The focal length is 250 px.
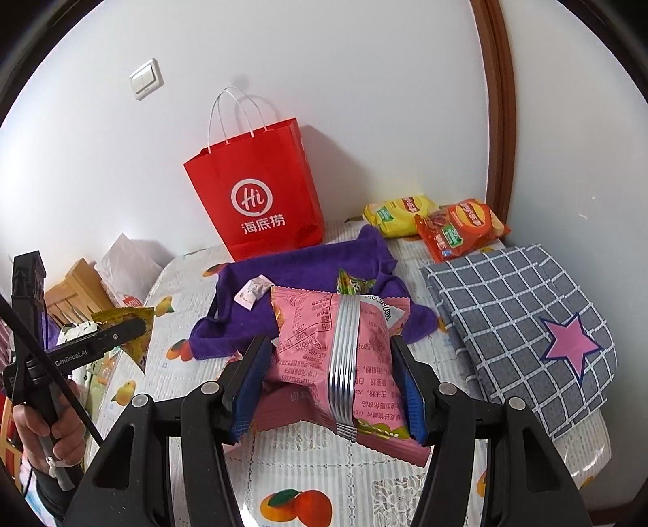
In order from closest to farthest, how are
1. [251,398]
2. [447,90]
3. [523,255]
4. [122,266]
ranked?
[251,398], [523,255], [447,90], [122,266]

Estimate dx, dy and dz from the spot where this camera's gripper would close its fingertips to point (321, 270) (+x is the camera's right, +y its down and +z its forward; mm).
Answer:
(-17, -47, 356)

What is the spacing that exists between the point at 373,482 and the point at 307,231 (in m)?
0.469

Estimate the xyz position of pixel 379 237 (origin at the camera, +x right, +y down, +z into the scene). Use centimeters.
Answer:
(9.3, -7.3, 46.0)

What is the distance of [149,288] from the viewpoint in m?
0.623

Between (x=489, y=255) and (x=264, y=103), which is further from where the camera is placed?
(x=264, y=103)

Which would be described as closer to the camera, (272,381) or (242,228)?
(272,381)

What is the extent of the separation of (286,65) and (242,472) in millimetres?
697

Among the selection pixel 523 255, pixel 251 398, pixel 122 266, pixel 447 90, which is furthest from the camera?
pixel 122 266

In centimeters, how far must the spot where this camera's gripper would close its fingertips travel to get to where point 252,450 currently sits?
24.4

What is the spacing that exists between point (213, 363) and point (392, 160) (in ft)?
1.861

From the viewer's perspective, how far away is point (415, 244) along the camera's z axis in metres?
0.501

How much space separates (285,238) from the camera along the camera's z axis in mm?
538

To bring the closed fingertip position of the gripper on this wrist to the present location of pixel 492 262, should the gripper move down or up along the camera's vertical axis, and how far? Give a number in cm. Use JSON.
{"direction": "up", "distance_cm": 6.1}

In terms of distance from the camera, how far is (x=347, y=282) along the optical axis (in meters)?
0.370

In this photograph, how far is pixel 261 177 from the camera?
1.421ft

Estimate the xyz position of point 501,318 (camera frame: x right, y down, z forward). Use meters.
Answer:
(0.245, 0.060, 0.291)

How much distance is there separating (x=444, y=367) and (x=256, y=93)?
2.004 ft

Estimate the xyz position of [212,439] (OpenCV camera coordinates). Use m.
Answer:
(-0.032, 0.044, 0.052)

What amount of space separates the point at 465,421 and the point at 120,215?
91.3 centimetres

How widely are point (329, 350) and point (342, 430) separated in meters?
0.036

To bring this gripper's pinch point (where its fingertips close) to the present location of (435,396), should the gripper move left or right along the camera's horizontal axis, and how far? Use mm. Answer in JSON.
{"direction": "right", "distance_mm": 34}

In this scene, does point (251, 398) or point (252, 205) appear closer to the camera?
point (251, 398)

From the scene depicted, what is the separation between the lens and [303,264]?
502mm

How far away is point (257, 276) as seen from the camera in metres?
0.507

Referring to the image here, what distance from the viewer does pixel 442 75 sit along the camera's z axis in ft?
1.245

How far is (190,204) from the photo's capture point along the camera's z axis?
587mm
